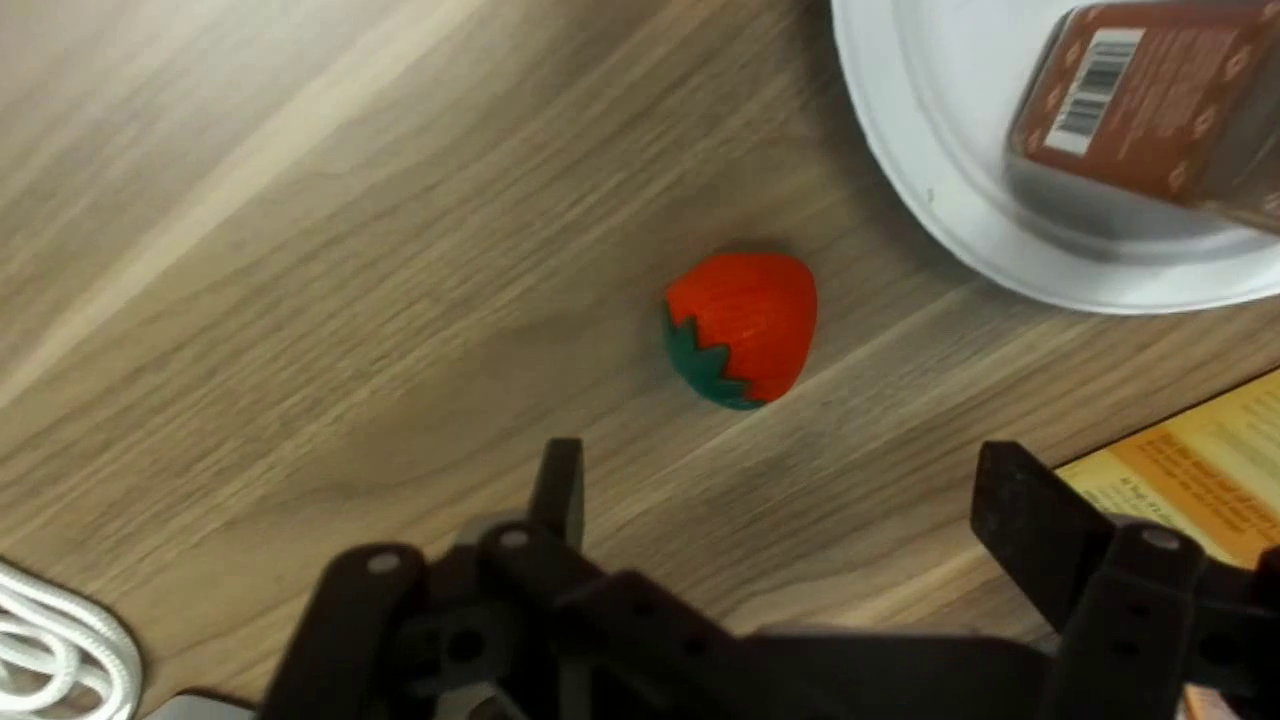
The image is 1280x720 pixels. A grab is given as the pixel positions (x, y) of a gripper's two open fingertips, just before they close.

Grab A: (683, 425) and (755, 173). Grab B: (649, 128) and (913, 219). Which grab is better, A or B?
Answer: A

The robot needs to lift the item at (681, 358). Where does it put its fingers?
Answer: [[633, 352], [844, 260]]

